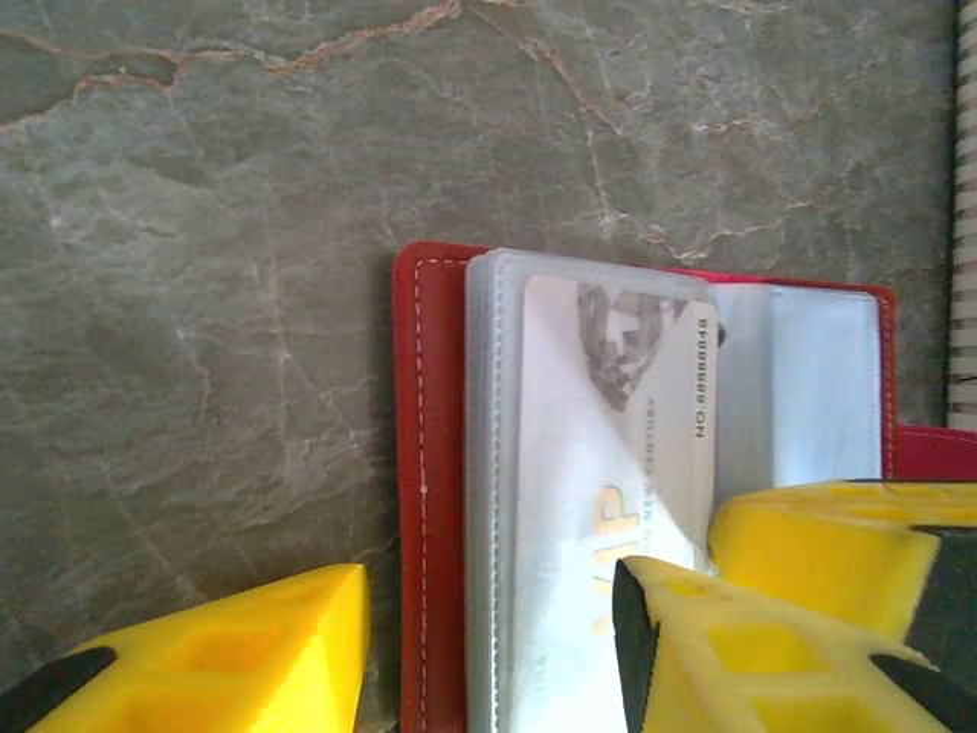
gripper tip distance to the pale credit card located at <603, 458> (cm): 3.1
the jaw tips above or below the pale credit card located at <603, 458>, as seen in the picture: below
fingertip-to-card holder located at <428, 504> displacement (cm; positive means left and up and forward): (1.0, 0.8, 1.1)
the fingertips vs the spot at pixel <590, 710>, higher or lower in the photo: higher
